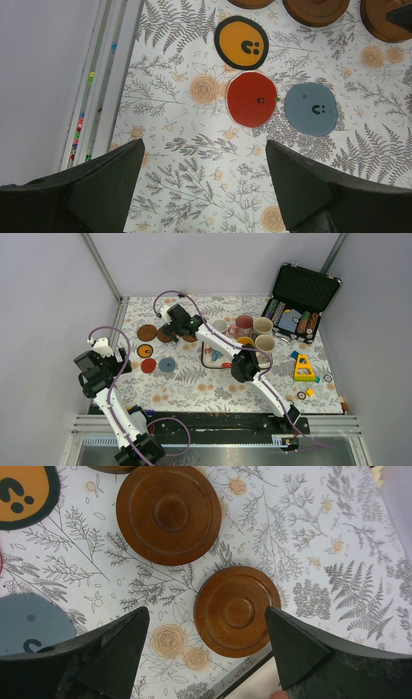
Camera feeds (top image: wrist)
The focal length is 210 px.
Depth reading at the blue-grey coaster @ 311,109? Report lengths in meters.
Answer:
Close to 0.325 m.
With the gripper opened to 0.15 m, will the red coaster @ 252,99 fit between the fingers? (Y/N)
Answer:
Y
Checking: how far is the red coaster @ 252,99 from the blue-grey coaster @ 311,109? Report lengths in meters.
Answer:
Looks like 0.094 m.
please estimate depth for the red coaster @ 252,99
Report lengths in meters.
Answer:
Looks like 0.321 m.
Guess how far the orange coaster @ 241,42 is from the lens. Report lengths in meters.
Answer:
It's roughly 0.326 m from the lens.
